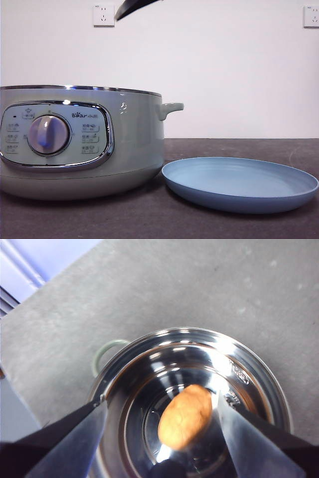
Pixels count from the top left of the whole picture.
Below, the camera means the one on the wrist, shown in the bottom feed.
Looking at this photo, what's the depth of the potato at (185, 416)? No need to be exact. 29 cm
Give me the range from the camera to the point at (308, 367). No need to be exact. 38 cm
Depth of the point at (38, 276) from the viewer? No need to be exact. 112 cm
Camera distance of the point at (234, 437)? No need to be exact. 11 cm
